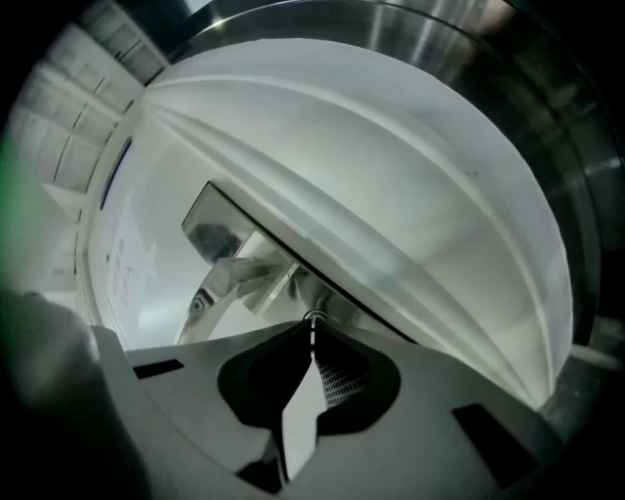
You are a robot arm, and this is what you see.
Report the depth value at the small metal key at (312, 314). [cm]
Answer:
12.1 cm.
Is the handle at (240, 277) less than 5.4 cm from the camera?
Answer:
No.
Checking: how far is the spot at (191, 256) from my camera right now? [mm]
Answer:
That's 153 mm.
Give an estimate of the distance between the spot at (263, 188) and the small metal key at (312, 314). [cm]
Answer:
About 11.3 cm, straight-line.
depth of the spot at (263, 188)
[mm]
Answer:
112 mm.
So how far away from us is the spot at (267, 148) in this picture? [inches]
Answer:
The spot at (267, 148) sits about 4.2 in away.
